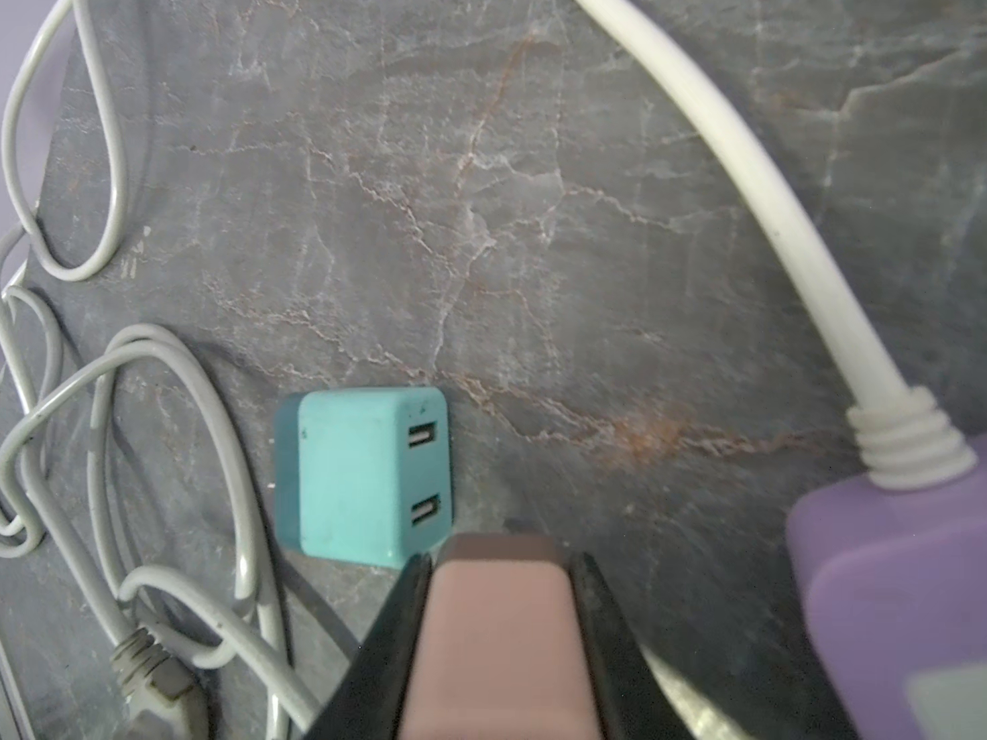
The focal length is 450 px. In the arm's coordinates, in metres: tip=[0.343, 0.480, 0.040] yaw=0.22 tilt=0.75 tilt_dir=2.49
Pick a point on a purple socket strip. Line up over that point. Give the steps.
Purple socket strip: at (959, 562)
Spot straight below the gripper: (541, 541)
Error right in the picture ≈ 0.071 m
Error up in the picture ≈ 0.019 m, after correcting for the viewing angle (in raw pixels, the point is below the landing spot)
Picture right, in the arm's axes = (cos(yaw), sin(yaw)) = (cos(0.22), sin(0.22)) = (0.976, 0.218)
Picture up, in the arm's axes = (-sin(yaw), cos(yaw)) = (-0.218, 0.976)
Move = error right · picture right + error up · picture up = 0.071 · (0.976, 0.218) + 0.019 · (-0.218, 0.976) = (0.065, 0.034) m
Goal = tip + move = (0.343, 0.480) + (0.065, 0.034) = (0.408, 0.514) m
Length of the move = √(0.065² + 0.034²) = 0.073 m
Lined up already (within 0.02 m)? 0.073 ≥ 0.02, so no
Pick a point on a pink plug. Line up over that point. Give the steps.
Pink plug: at (497, 638)
Spot straight below the gripper: (541, 541)
Error right in the picture ≈ 0.015 m, after correcting for the viewing angle (in raw pixels, the point is left of the landing spot)
Error up in the picture ≈ 0.004 m
Picture right, in the arm's axes = (cos(yaw), sin(yaw)) = (cos(0.22), sin(0.22)) = (0.976, 0.218)
Picture up, in the arm's axes = (-sin(yaw), cos(yaw)) = (-0.218, 0.976)
Move = error right · picture right + error up · picture up = 0.015 · (0.976, 0.218) + 0.004 · (-0.218, 0.976) = (0.014, 0.007) m
Goal = tip + move = (0.343, 0.480) + (0.014, 0.007) = (0.357, 0.487) m
Length of the move = √(0.014² + 0.007²) = 0.016 m
Lined up already (within 0.02 m)? 0.016 < 0.02, so yes
